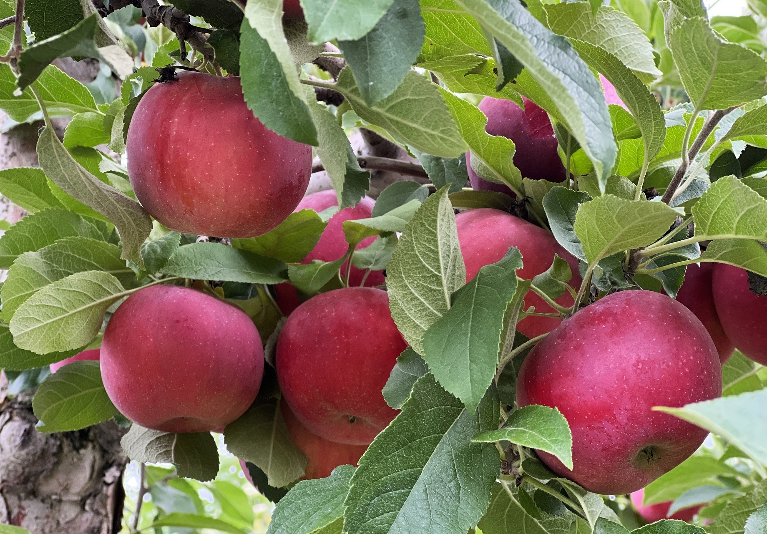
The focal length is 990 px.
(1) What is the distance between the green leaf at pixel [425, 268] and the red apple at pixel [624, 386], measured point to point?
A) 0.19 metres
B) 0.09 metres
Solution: B
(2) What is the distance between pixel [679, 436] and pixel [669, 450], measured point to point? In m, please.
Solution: 0.01 metres.
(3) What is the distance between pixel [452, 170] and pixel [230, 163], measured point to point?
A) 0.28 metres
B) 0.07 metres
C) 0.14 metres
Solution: C
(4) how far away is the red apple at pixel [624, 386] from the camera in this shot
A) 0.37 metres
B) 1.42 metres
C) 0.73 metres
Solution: A
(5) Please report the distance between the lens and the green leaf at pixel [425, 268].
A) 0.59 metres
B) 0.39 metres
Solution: B
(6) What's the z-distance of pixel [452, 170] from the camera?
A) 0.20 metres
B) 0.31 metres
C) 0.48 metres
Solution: C
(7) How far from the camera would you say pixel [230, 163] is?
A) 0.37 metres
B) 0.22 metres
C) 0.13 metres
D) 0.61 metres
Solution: A
